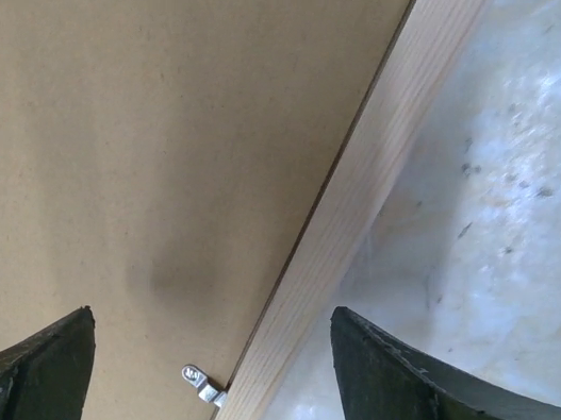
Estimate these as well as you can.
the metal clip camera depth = 19 centimeters.
